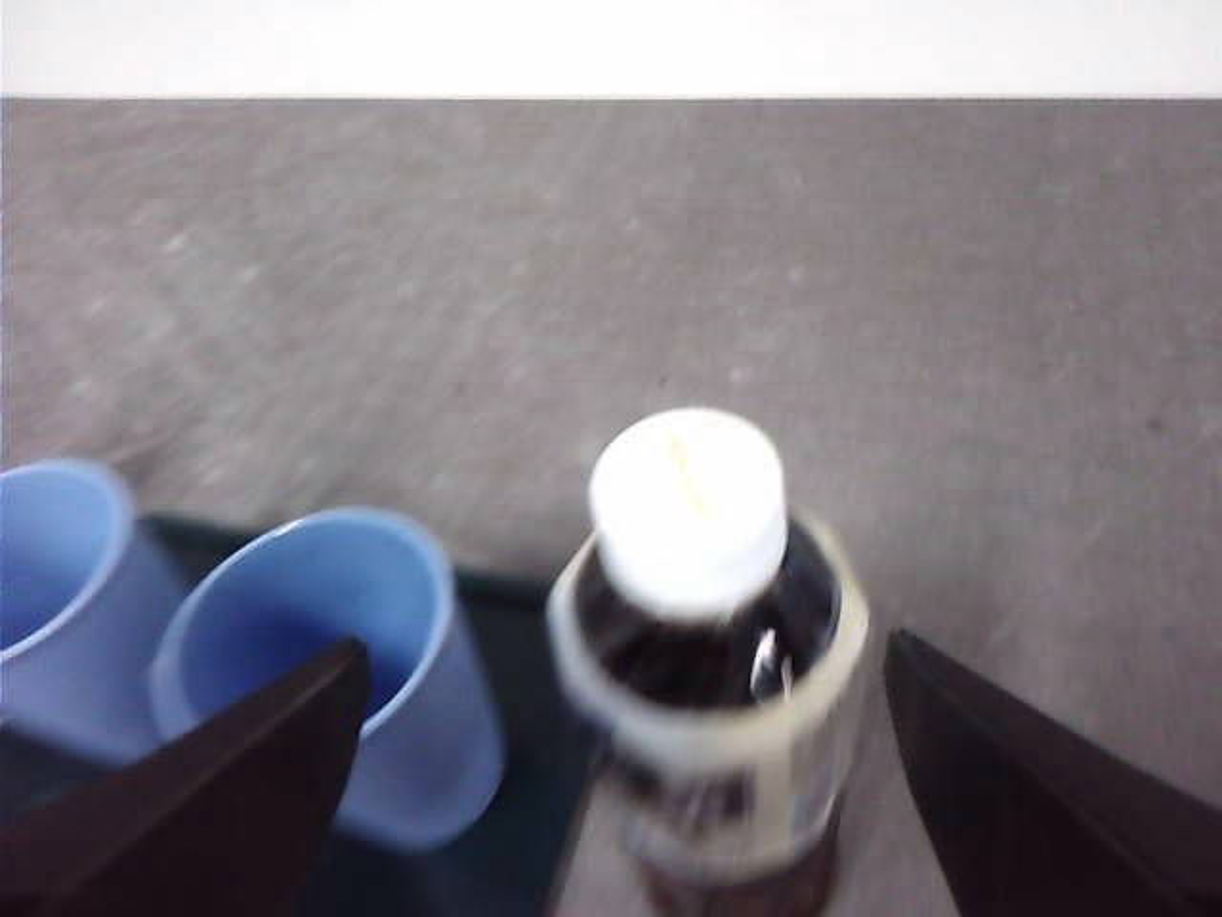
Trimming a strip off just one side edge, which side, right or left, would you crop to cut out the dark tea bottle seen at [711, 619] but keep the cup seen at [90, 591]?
right

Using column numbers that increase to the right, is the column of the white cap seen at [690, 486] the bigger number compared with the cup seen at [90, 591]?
yes

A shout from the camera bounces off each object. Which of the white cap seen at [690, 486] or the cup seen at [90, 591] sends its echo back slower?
the cup

